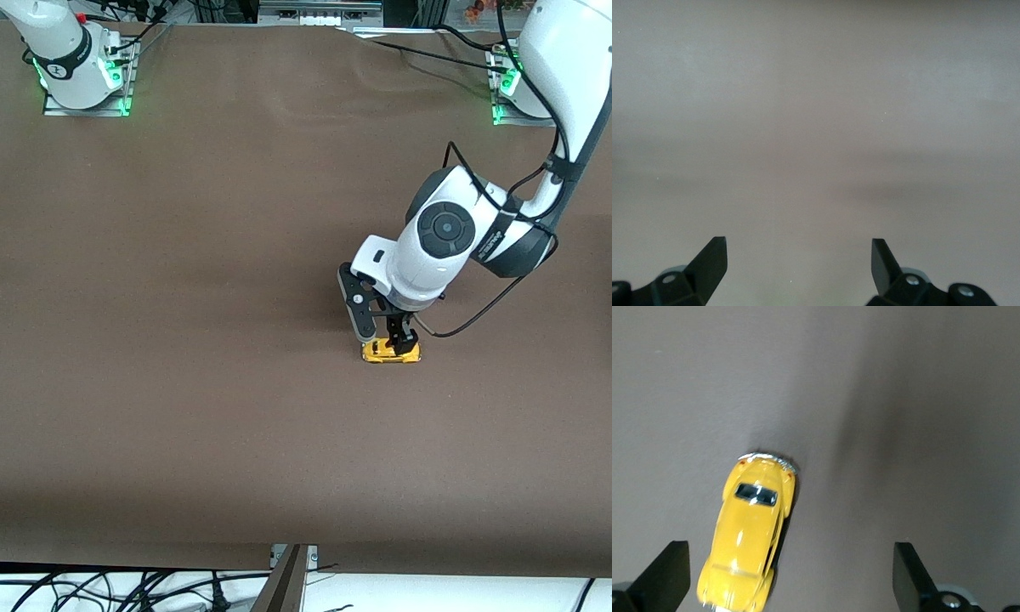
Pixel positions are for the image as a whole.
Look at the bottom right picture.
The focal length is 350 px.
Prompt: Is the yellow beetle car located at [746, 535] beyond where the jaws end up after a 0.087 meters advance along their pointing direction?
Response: No.

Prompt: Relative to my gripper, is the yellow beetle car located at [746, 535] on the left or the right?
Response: Left.

